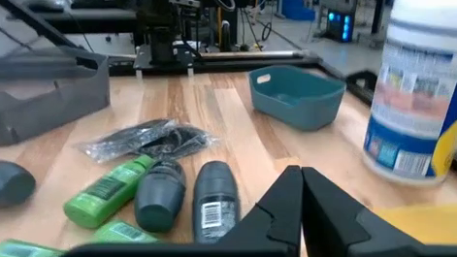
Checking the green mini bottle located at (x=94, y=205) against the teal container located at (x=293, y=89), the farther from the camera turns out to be the teal container.
